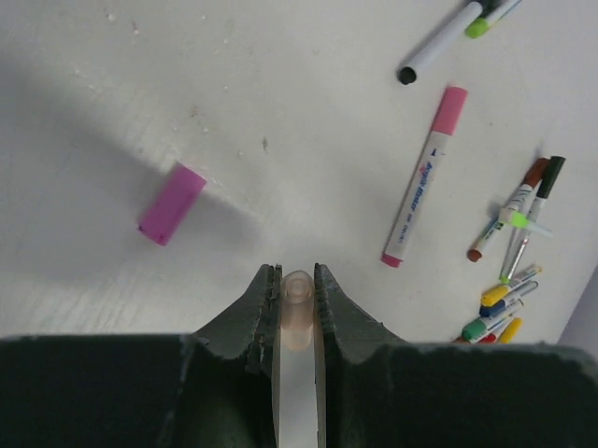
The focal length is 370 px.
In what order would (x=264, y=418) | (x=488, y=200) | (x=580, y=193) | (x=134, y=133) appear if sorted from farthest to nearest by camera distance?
(x=580, y=193) → (x=488, y=200) → (x=134, y=133) → (x=264, y=418)

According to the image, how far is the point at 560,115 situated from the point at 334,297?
388 millimetres

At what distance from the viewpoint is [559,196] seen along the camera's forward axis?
0.443m

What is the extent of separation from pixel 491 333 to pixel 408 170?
295mm

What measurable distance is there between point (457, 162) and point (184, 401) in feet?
0.900

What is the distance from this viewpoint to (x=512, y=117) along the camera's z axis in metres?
0.303

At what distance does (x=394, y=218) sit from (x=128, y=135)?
170mm

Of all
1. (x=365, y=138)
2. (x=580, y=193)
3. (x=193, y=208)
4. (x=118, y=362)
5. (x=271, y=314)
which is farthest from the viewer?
(x=580, y=193)

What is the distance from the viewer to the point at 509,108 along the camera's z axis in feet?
0.966

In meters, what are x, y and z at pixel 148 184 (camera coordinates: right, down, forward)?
(-0.057, -0.016, 0.137)

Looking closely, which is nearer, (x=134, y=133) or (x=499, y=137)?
(x=134, y=133)

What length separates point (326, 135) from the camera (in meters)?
0.184

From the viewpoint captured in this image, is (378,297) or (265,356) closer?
(265,356)

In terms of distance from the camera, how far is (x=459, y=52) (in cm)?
23.1

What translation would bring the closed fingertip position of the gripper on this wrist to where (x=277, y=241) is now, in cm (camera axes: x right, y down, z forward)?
(-1.1, -1.1, 3.6)

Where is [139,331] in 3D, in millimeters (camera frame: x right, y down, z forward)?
(-67, 44, 153)

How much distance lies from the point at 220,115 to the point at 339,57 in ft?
0.223

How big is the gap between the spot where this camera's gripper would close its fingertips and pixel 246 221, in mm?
38

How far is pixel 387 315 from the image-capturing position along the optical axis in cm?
27.4

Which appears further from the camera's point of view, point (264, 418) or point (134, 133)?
point (134, 133)

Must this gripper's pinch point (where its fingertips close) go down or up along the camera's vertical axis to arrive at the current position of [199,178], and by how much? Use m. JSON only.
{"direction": "up", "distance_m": 0.037}

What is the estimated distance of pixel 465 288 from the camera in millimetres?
349

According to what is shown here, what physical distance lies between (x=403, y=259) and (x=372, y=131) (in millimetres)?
88

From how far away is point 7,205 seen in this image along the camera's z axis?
4.42 inches

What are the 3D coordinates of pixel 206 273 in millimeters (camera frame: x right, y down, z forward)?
(-42, 21, 164)

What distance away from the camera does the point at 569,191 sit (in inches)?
18.16

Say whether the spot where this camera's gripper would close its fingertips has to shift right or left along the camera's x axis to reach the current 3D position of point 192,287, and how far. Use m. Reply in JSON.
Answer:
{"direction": "left", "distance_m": 0.047}
